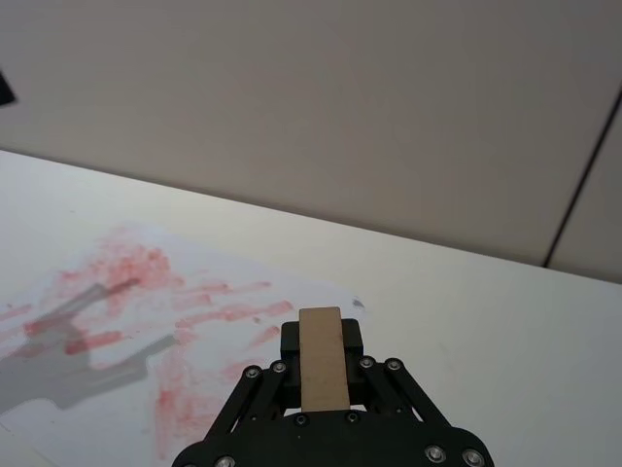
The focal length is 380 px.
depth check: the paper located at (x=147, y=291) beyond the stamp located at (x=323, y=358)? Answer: Yes
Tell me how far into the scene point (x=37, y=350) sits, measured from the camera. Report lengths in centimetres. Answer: 29.3 centimetres
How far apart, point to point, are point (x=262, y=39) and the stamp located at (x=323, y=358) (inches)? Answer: 12.0 inches
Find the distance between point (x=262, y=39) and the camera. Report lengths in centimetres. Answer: 34.6 centimetres
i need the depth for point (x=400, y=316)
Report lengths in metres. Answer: 0.321 metres
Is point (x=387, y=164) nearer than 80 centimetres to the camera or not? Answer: Yes
